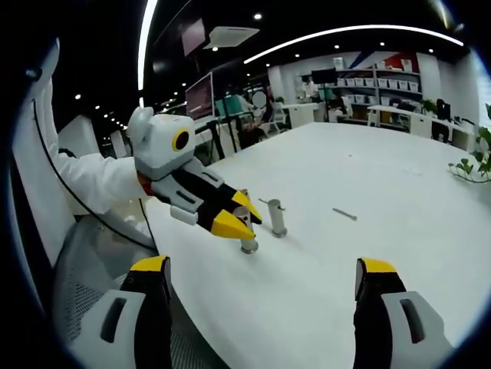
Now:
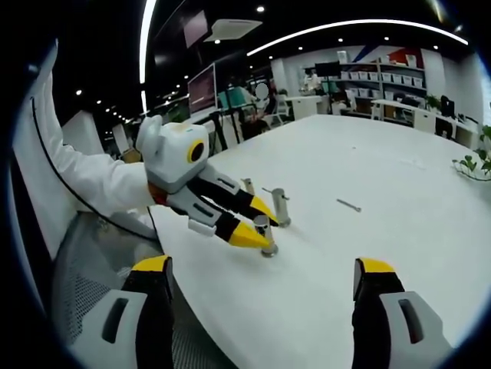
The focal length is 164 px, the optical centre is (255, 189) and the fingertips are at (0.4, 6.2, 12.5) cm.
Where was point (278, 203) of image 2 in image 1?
[273, 213]
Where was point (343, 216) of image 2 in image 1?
[339, 224]
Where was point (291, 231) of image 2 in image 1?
[287, 241]
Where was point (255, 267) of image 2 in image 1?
[252, 274]
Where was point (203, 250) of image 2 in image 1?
[199, 256]
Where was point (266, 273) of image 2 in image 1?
[263, 280]
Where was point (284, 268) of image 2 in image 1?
[281, 276]
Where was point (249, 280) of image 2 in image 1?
[247, 286]
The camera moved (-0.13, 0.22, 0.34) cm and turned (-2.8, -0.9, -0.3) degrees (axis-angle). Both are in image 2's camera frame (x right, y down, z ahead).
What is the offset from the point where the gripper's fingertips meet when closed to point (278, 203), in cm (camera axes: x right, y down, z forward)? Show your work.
Same point in image 1: (273, 213)
Lens distortion: small
Without the rotation = (273, 213) rotated by (2.8, 0.9, 0.3) degrees = (275, 205)
Disparity in x = 275 - 278 = -3 px, too small to triangulate
Depth by eye ≈ 23.9 cm
Right of the camera = (x - centre x) × depth / focal length = (278 - 255) × 23.9 / 164 = 3.4 cm
Down from the camera = (y - centre y) × depth / focal length = (203 - 189) × 23.9 / 164 = 2.0 cm
From the fingertips = (right, down, depth) - fingertips = (3.4, 2.0, 23.9) - (0.4, 6.2, 12.5) = (3.0, -4.2, 11.4) cm
Would closing now pinch that exact spot? no
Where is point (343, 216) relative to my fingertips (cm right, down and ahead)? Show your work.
Same point in image 1: (339, 224)
Lens distortion: too large to triangulate
Depth by eye ≈ 24.6 cm
Right of the camera ≈ 15.0 cm
Down from the camera ≈ 4.6 cm
From the fingertips = (right, down, depth) - fingertips = (15.0, 4.6, 24.6) - (0.4, 6.2, 12.5) = (14.6, -1.6, 12.1) cm
Would closing now pinch that exact spot? no
